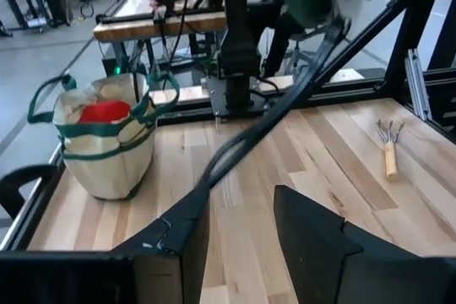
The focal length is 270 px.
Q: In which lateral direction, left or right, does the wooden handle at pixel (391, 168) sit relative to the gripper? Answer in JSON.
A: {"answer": "right"}
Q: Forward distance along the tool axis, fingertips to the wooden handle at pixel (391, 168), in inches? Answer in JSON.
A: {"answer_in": 12.2}
